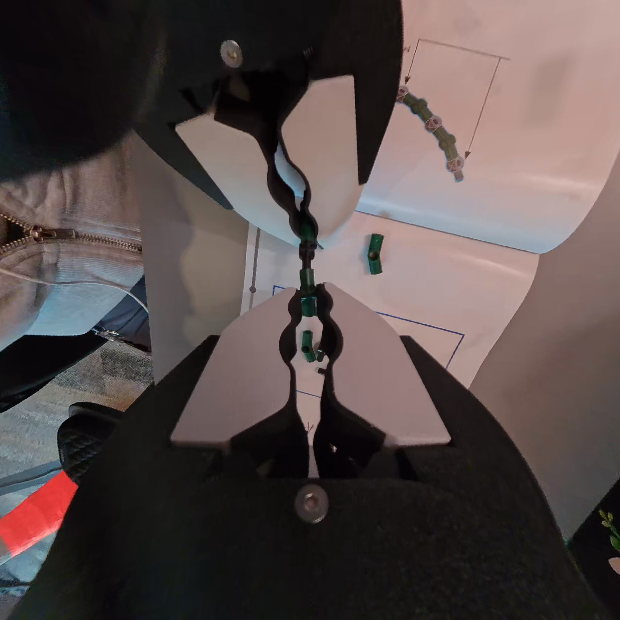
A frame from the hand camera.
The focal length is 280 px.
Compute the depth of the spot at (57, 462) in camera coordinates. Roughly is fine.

58in

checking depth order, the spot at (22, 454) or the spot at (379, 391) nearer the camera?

the spot at (379, 391)

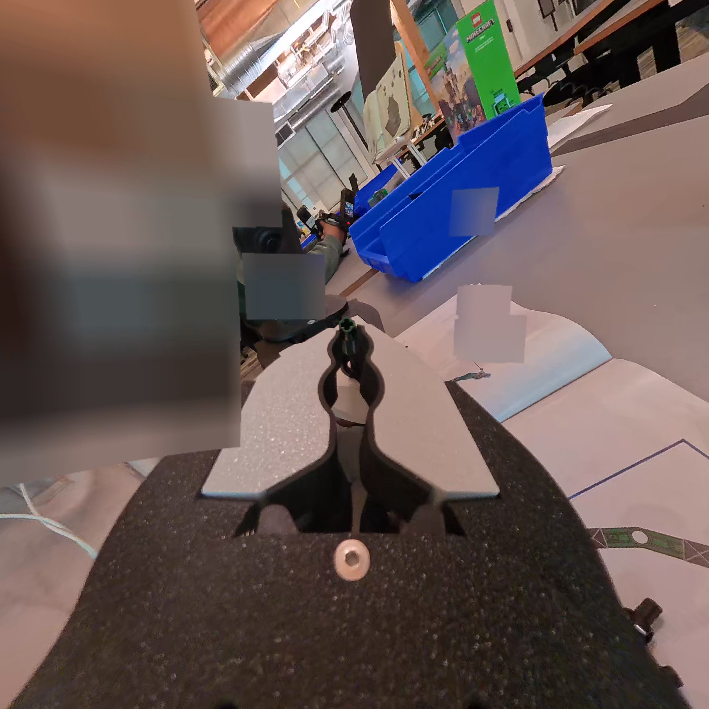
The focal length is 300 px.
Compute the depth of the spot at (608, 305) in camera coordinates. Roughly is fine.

8in

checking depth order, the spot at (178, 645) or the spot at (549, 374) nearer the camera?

the spot at (178, 645)

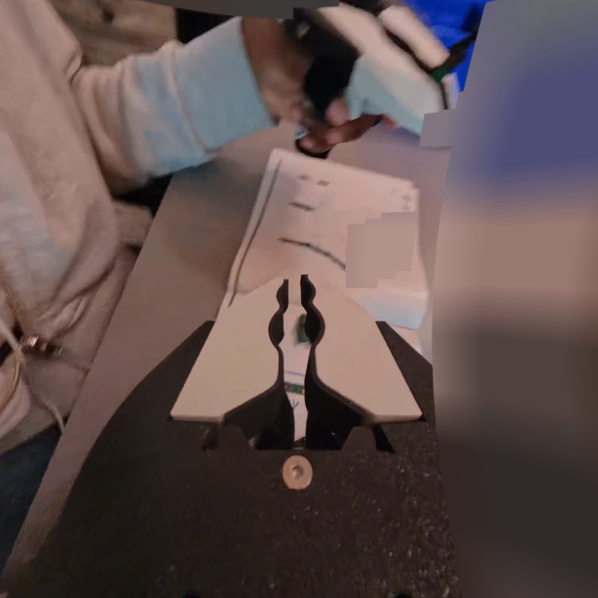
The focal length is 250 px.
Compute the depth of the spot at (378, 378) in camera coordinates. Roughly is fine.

3in

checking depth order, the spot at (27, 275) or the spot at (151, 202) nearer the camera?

the spot at (27, 275)

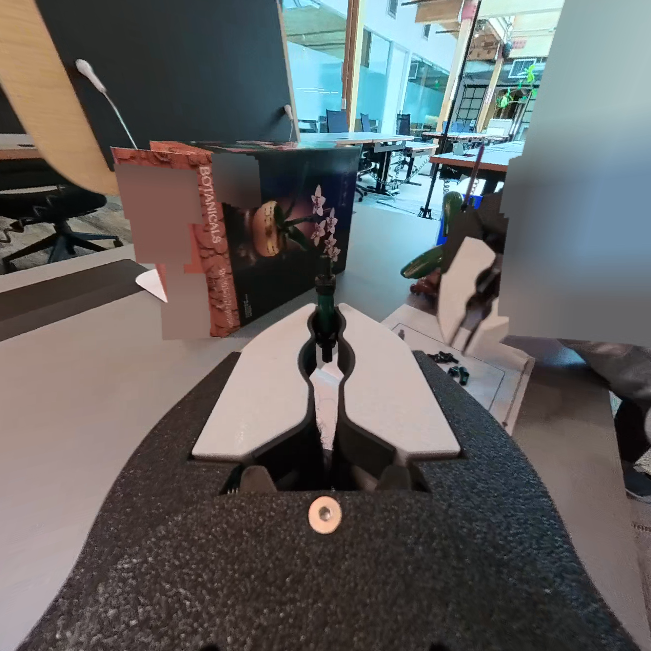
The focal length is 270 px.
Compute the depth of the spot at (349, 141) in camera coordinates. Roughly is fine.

103in

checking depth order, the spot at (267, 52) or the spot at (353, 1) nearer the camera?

the spot at (267, 52)

